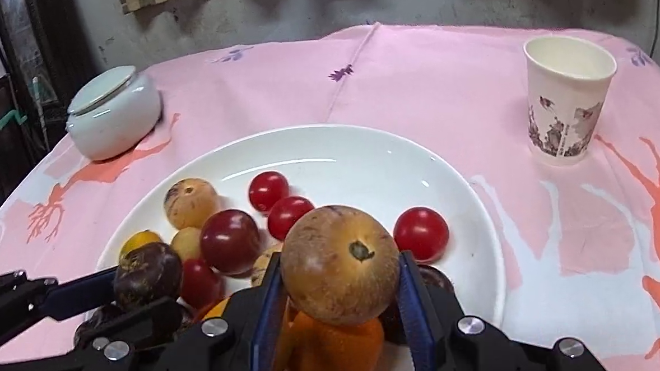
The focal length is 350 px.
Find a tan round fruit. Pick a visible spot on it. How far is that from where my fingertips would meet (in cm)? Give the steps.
Where the fingertips would meet: pixel (346, 269), depth: about 12.9 cm
Tan round fruit: pixel (337, 259), depth: about 10.2 cm
Forward = object depth - fingertip depth = 10.2 - 12.9 = -2.7 cm
Right of the fingertips: about -0.3 cm
Down from the fingertips: about -1.1 cm
Straight-line distance = sqrt(forward^2 + right^2 + down^2) = sqrt((-2.7)^2 + (-0.3)^2 + (-1.1)^2) = 2.9 cm
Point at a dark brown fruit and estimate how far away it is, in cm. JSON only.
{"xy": [147, 274], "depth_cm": 14.0}
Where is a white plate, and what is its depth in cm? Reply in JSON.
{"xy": [381, 174], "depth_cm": 23.9}
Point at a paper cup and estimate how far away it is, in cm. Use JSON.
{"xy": [565, 140], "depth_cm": 21.3}
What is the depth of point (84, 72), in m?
1.104
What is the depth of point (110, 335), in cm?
10.2
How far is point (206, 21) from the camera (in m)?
0.972
